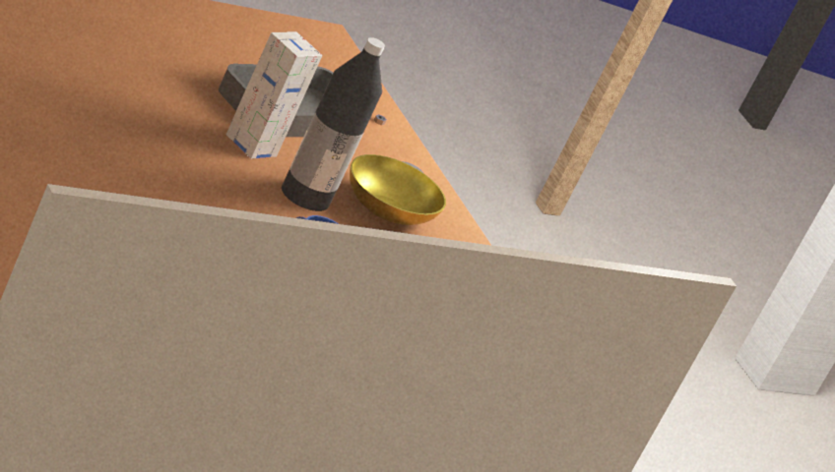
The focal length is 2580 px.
Q: From the camera's point of view, is the box at <274, 94> or point <448, 44> farther away?
A: Point <448, 44>.
Q: Point <320, 177> is it farther from camera than point <232, 0>? Answer yes or no.
A: No.
Q: Estimate depth: point <256, 100>.
A: Approximately 4.38 meters.
Q: depth from camera for point <462, 442>
A: Approximately 3.91 meters.
